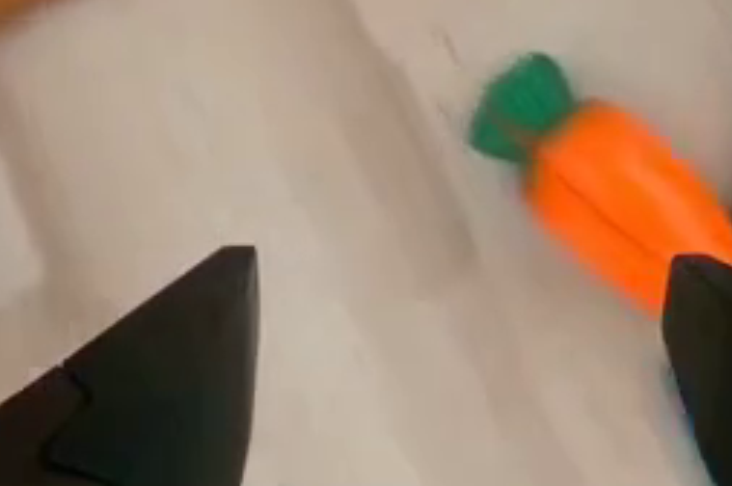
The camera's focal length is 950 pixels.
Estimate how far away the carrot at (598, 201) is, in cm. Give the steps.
Physical size ≈ 3.6 cm
Opposite edges: (560, 240), (660, 140)
Apparent size = √((660 - 560)² + (240 - 140)²) = 141 px
Distance from the camera = focal length · physical size / apparent size = 950 · 3.6 / 141 = 24.3 cm
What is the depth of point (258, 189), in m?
0.30
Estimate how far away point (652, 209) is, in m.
0.23
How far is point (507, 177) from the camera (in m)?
0.28
